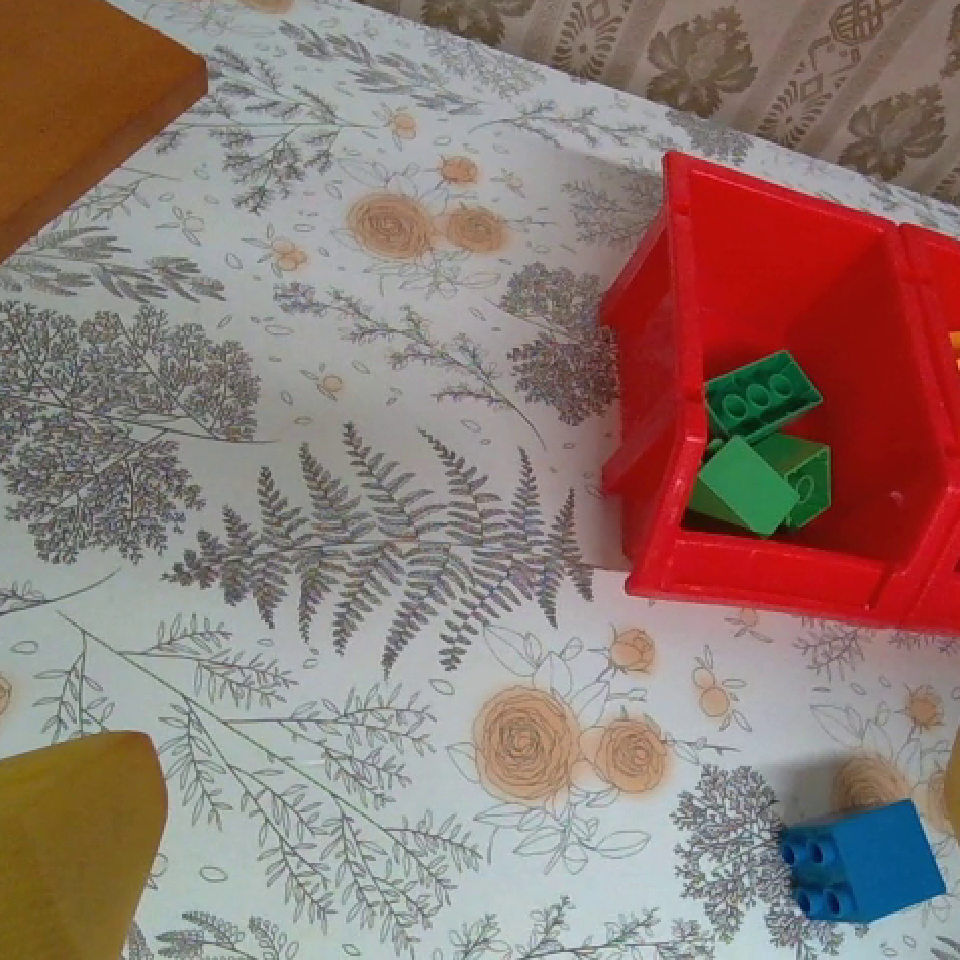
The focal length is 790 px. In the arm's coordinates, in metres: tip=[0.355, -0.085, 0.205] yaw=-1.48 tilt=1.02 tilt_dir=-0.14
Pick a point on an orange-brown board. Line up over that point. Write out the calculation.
Orange-brown board: pixel (7, 112)
Going straight down, the gripper lands at: (353, 869)
Error right in the image ≈ -0.168 m
Error up in the image ≈ 0.266 m
Image right, in the arm's axes = (cos(yaw), sin(yaw)) = (cos(-1.48), sin(-1.48)) = (0.091, -0.996)
Image up, in the arm's axes = (-sin(yaw), cos(yaw)) = (0.996, 0.091)
Move = error right × image right + error up × image up = -0.168 × (0.091, -0.996) + 0.266 × (0.996, 0.091) = (0.250, 0.192) m
Target = tip + move = (0.355, -0.085) + (0.250, 0.192) = (0.605, 0.107) m
Distance to move = √(0.250² + 0.192²) = 0.315 m
Lined up already (within 0.02 m)? 0.315 ≥ 0.02, so no
